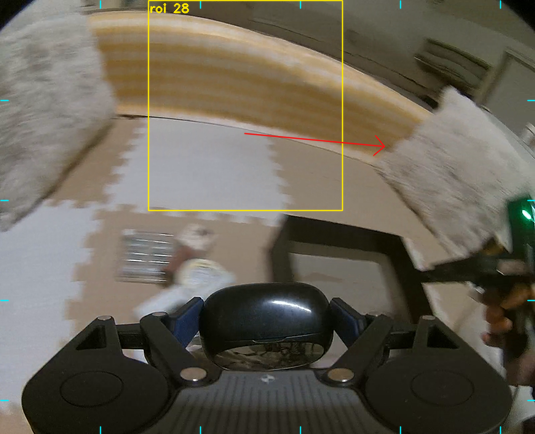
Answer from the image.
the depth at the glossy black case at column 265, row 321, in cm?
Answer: 11.9 cm
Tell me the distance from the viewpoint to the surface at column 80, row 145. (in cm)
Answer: 29.6 cm
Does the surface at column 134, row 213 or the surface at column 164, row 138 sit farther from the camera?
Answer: the surface at column 164, row 138
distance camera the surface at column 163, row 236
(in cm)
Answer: 29.4 cm
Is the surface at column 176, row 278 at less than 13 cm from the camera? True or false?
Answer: false
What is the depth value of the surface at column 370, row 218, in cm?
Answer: 46.5 cm
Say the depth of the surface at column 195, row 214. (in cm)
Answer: 33.5 cm
